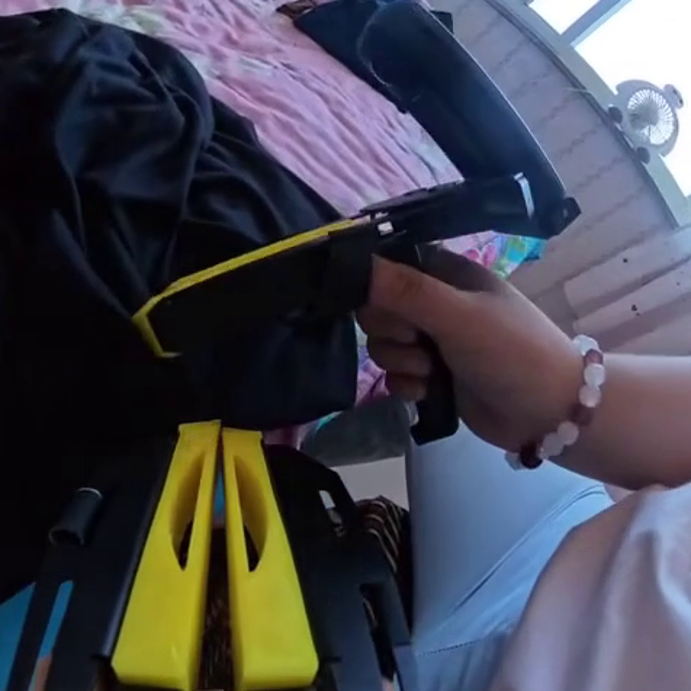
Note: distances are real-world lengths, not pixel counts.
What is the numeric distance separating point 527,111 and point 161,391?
5.202 feet

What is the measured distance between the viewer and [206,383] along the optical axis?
20.8 cm

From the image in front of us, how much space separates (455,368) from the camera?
0.173 meters

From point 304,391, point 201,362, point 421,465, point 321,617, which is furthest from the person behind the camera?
point 421,465

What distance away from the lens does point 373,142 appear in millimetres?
461

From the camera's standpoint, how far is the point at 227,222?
23.8 centimetres

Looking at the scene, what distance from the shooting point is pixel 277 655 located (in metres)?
0.054

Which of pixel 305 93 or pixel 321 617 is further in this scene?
pixel 305 93

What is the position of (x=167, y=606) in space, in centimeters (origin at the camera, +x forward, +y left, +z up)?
(5.7, 2.9, -4.6)

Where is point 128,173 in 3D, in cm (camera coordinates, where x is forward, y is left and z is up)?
(20.4, 11.6, 10.5)

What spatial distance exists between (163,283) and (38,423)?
0.323 feet

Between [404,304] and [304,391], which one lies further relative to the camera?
[304,391]

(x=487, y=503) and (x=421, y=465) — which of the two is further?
(x=421, y=465)

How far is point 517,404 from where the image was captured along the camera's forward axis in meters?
0.172

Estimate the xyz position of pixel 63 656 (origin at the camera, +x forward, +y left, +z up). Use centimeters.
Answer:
(4.1, 4.3, -5.0)

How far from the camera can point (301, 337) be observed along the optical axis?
26.4cm

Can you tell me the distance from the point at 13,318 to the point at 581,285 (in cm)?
161.9

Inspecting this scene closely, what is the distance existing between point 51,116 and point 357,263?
0.592ft

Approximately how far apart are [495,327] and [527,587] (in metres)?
0.168

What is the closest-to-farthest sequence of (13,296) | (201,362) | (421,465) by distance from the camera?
(13,296) → (201,362) → (421,465)

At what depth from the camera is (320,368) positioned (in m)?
0.276

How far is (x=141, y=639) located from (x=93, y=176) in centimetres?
22.5

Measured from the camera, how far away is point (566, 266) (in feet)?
4.697
